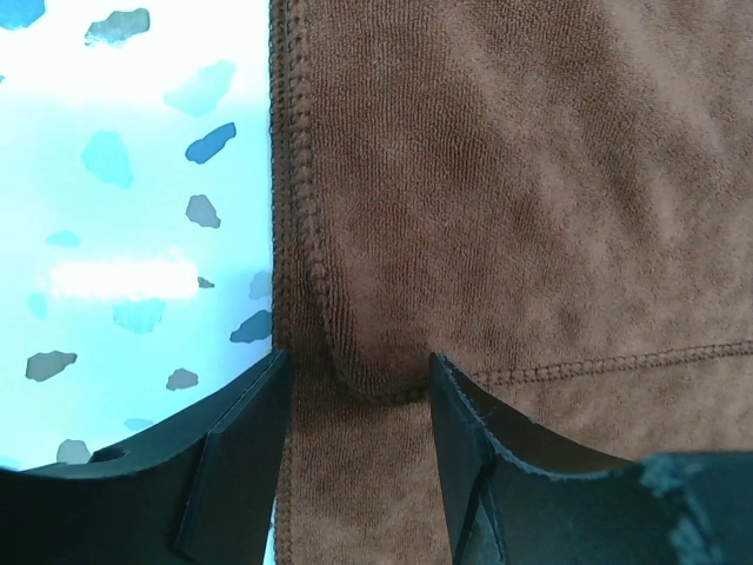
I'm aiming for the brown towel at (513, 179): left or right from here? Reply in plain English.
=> To line up with the brown towel at (513, 179), the gripper must shift right.
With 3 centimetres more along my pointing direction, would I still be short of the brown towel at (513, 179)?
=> Yes.
